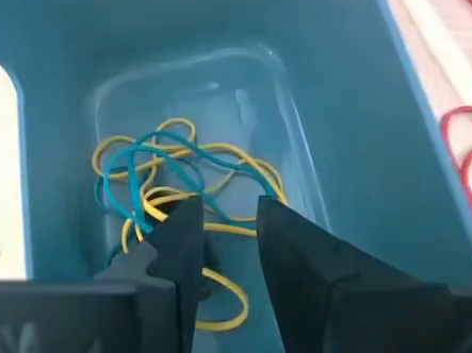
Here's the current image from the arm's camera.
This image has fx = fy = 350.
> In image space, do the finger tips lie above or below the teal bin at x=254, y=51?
Below
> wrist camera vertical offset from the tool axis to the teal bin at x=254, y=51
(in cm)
Up by 4.6 cm
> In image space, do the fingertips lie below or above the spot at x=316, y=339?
Above
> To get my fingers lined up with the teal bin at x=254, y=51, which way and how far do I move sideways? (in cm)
Right by 2.1 cm
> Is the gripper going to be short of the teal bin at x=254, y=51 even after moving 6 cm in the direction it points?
Yes
